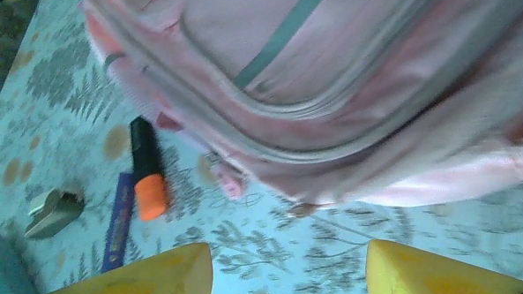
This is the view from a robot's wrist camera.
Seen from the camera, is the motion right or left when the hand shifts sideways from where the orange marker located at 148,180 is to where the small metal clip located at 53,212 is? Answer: Left.
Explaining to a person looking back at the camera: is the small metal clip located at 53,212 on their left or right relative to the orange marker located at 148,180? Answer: Right.
